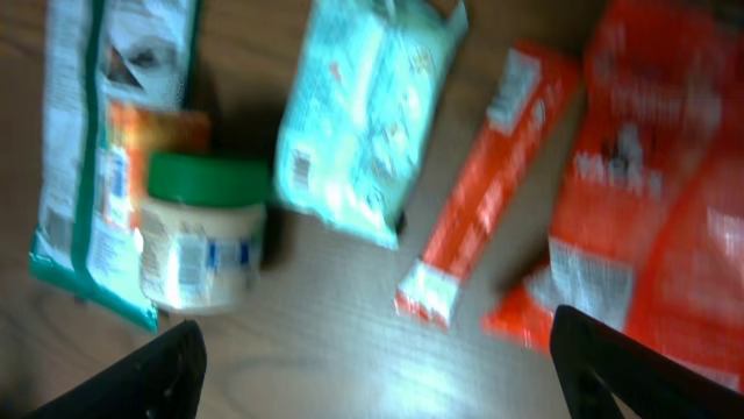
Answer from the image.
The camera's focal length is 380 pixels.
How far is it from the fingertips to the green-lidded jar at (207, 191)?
5.3 in.
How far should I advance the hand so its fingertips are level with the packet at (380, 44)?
5.2 in.
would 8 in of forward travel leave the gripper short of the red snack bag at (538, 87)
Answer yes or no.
No.
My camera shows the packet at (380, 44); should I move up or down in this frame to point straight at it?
Up.
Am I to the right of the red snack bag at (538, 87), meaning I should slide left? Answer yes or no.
No.
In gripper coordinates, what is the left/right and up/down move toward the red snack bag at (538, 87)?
3.2 in right; 1.9 in up.
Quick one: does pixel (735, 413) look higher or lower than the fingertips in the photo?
Lower.
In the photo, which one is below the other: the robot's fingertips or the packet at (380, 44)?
The robot's fingertips.
